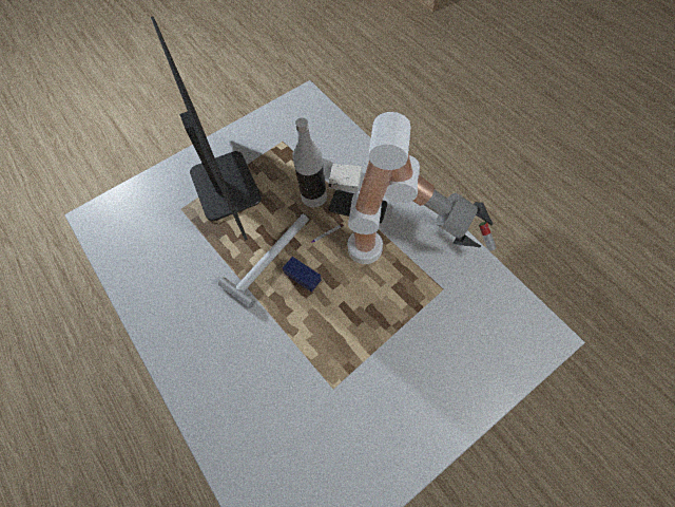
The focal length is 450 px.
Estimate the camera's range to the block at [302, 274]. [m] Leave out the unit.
1.16
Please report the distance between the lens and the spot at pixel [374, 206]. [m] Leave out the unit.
0.99
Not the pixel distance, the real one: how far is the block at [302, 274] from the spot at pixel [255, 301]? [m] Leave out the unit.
0.14
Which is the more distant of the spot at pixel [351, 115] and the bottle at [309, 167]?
spot at pixel [351, 115]
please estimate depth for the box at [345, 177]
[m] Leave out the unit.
1.31
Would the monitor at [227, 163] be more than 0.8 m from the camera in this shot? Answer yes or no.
Yes
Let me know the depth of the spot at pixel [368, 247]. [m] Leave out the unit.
1.16
